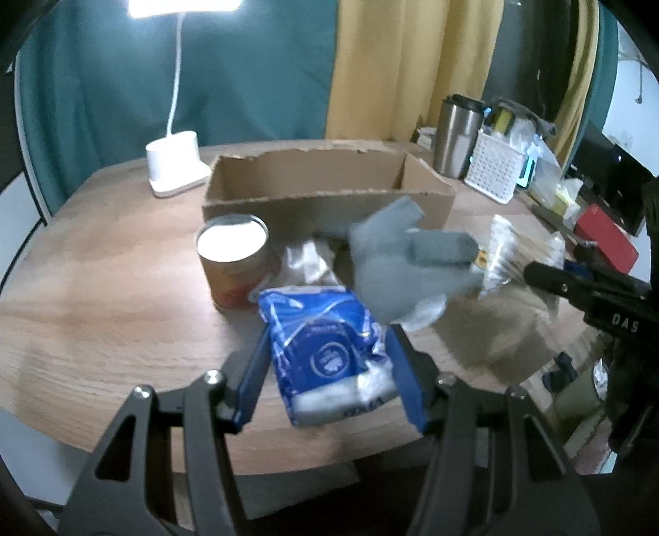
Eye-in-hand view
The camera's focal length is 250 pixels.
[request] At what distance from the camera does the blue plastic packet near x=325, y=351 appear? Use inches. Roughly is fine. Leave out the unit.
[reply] 4
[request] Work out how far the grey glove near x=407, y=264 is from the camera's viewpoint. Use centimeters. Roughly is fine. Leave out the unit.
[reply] 17
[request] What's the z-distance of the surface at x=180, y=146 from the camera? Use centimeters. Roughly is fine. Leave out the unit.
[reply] 32
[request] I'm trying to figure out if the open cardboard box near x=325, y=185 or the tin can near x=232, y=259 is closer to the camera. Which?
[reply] tin can
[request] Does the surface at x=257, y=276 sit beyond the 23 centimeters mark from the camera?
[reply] no
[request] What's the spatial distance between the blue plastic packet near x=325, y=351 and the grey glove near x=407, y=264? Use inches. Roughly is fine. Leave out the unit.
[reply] 4
